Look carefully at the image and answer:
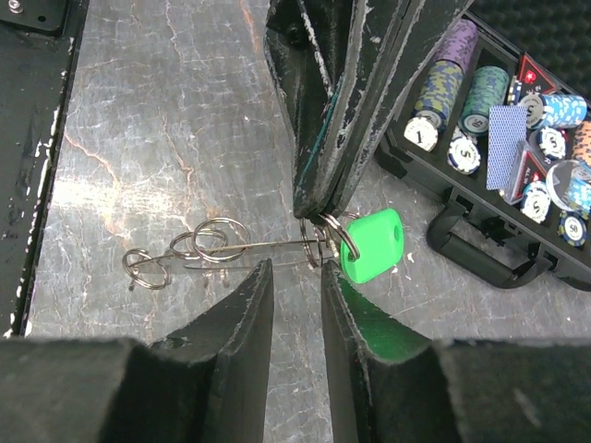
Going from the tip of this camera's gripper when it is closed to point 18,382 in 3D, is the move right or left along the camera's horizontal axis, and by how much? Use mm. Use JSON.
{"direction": "left", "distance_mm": 23}

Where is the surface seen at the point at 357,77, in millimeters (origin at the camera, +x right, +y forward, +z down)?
(17, 108, -39)

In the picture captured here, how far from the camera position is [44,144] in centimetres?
34.3

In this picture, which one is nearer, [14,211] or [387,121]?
[387,121]

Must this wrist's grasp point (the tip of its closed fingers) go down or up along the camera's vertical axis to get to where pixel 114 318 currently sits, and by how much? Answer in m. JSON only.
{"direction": "down", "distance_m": 0.064}

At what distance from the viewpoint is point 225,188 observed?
0.384m

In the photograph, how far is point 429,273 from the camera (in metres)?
0.434

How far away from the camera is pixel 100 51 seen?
0.376 m

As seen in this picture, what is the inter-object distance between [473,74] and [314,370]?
0.361 metres

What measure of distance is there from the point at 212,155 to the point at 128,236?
0.355 ft

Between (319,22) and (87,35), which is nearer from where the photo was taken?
(319,22)

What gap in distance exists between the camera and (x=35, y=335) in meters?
0.312

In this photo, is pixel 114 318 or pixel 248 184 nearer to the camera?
pixel 114 318

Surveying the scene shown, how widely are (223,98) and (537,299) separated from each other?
43.0 centimetres

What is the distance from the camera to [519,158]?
1.396ft

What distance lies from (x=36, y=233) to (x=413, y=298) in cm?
35.7

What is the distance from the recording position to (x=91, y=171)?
351 millimetres

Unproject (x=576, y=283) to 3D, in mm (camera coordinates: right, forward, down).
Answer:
(331, 462, 73)

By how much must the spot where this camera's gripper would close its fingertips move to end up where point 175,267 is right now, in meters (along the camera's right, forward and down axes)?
(-0.107, 0.206, 0.023)

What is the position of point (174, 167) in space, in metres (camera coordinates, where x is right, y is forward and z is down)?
(-0.113, 0.374, -0.050)

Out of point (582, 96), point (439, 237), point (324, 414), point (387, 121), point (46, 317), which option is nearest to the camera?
point (387, 121)

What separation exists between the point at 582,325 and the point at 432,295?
0.723 ft

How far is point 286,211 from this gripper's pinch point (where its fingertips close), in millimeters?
250

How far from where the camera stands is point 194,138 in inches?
15.17

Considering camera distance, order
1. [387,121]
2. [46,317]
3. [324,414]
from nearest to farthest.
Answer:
1. [387,121]
2. [46,317]
3. [324,414]

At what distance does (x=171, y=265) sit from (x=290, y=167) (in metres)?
0.151

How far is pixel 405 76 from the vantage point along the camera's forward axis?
11.2cm
